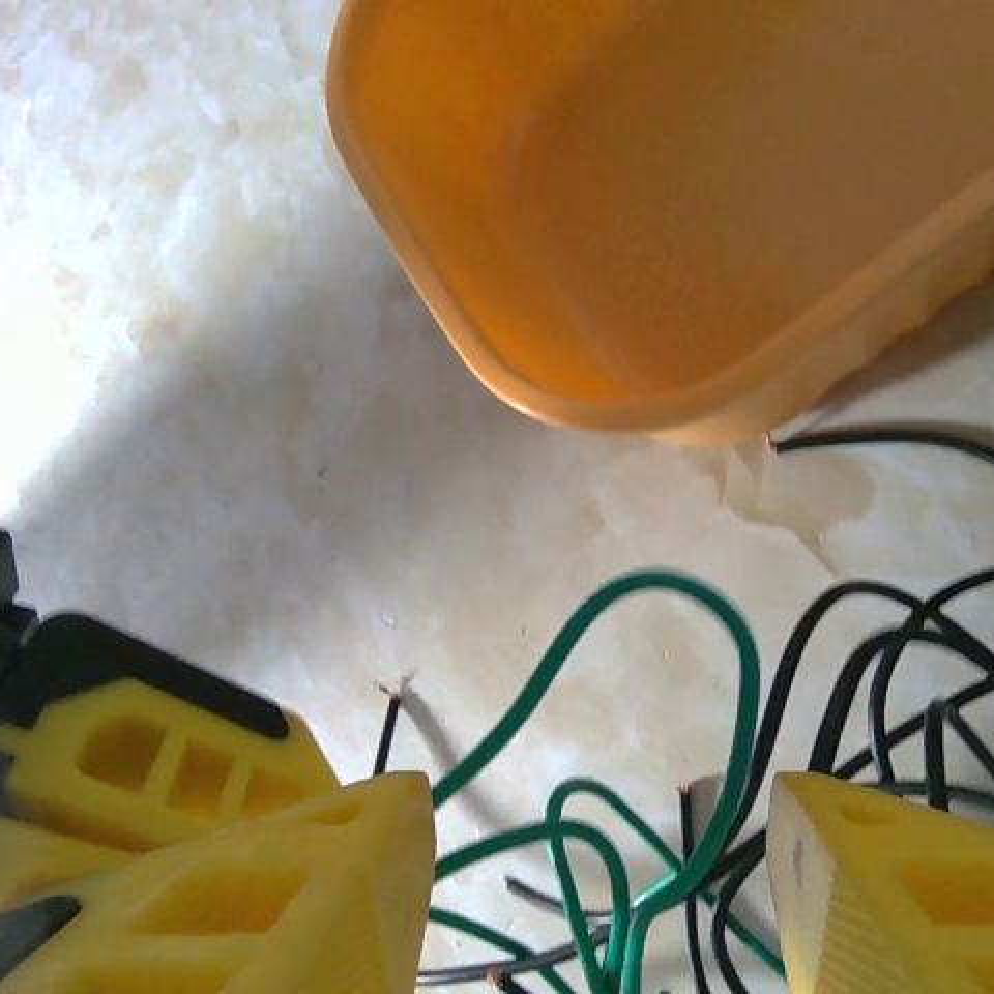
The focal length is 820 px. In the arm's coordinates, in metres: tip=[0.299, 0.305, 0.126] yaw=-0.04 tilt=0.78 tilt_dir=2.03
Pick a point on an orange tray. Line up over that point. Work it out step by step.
Orange tray: pixel (663, 212)
Spot straight below the gripper: (801, 748)
Error right in the image ≈ -0.029 m
Error up in the image ≈ 0.145 m
Image right, in the arm's axes = (cos(yaw), sin(yaw)) = (cos(-0.04), sin(-0.04)) = (0.999, -0.040)
Image up, in the arm's axes = (-sin(yaw), cos(yaw)) = (0.040, 0.999)
Move = error right × image right + error up × image up = -0.029 × (0.999, -0.040) + 0.145 × (0.040, 0.999) = (-0.023, 0.146) m
New position = tip + move = (0.299, 0.305) + (-0.023, 0.146) = (0.276, 0.451) m
Distance to move = √((-0.023)² + 0.146²) = 0.148 m
Lined up before the move (within 0.02 m)? 0.148 ≥ 0.02, so no
